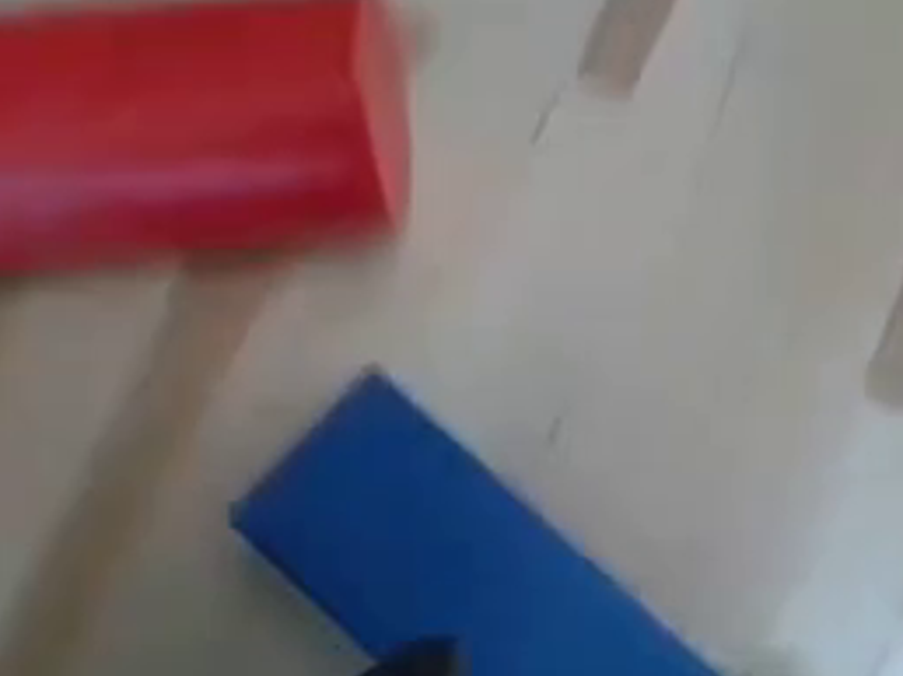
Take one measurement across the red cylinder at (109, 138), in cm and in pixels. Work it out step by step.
Real span ≈ 2.8 cm
Edges: (98, 3), (120, 261)
Span in the image = √((120 - 98)² + (261 - 3)²) = 259 px
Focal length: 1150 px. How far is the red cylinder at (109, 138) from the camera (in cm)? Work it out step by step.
Distance from the camera = focal length × real span / span in the image = 1150 × 2.8 / 259 = 12.4 cm
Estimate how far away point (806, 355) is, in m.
0.149
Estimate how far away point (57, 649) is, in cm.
13.7
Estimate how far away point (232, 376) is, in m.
0.145
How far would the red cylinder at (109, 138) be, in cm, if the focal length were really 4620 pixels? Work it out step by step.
Distance from the camera = focal length × real span / span in the image = 4620 × 2.8 / 259 = 49.9 cm
